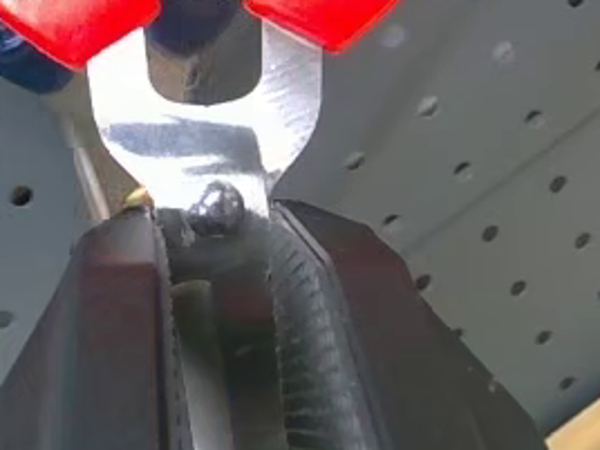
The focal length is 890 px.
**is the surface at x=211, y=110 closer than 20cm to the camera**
yes

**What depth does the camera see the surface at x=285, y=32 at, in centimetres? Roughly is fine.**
9cm

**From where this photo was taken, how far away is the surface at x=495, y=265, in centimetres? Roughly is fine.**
27cm

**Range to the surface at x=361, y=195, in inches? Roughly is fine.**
9in

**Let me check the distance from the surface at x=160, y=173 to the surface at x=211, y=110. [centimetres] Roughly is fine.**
1cm

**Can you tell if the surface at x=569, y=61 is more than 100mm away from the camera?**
yes

